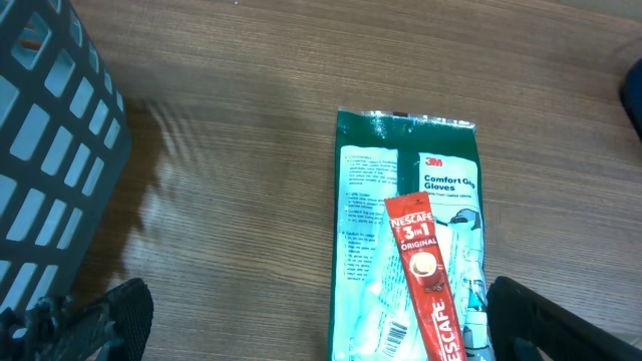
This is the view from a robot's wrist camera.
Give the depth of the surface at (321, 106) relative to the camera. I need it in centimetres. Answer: Approximately 31.9 centimeters
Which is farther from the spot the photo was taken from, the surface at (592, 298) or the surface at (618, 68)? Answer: The surface at (618, 68)
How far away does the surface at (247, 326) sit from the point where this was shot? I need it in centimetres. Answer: Approximately 24.8 centimeters
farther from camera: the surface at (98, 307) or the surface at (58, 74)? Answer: The surface at (58, 74)
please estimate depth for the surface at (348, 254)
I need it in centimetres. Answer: Approximately 26.1 centimeters
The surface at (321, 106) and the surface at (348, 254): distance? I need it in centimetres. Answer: Approximately 14.5 centimeters
